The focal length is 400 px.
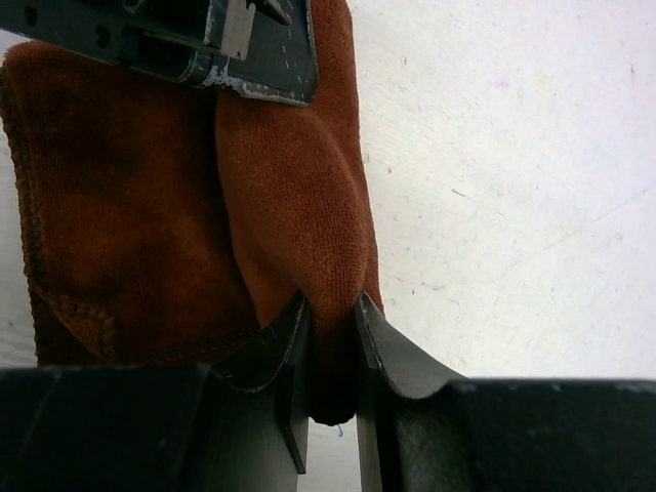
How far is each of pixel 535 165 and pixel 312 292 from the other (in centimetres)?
21.2

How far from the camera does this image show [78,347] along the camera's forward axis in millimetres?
153

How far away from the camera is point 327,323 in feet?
0.406

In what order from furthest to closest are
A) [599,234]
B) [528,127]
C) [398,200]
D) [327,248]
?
[599,234], [528,127], [398,200], [327,248]

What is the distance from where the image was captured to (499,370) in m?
0.247

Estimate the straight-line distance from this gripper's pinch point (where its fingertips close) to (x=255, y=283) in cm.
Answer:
3.0

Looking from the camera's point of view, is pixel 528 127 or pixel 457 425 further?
pixel 528 127

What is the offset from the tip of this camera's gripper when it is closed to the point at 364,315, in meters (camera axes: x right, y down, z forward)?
(0.010, 0.000, -0.033)

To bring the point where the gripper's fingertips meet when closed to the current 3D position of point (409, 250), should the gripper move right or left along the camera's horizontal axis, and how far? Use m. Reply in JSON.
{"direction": "right", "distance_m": 0.042}

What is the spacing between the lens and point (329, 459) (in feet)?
0.658

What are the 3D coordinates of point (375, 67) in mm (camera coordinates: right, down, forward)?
(22, -103, 223)

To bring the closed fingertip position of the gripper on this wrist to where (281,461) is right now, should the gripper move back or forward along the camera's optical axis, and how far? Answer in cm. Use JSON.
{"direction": "back", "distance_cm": 8.2}

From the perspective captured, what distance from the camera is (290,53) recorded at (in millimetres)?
129

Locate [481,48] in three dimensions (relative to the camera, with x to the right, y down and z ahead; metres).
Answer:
(0.092, -0.130, 0.254)

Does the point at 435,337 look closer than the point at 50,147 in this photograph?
No

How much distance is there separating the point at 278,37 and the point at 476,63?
7.01 inches

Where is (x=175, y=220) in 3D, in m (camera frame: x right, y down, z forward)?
(-0.067, -0.013, 0.167)

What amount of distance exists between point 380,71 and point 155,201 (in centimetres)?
14.0

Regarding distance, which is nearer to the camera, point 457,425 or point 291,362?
point 457,425

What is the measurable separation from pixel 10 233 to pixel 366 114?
17.0 centimetres

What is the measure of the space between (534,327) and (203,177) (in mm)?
221

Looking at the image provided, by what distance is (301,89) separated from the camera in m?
0.140

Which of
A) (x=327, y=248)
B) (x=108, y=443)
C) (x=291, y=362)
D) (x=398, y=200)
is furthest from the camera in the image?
(x=398, y=200)

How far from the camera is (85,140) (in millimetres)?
153

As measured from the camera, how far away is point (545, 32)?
0.279 m

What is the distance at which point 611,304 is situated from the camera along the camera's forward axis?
0.292 metres

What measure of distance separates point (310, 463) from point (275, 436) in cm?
15.6
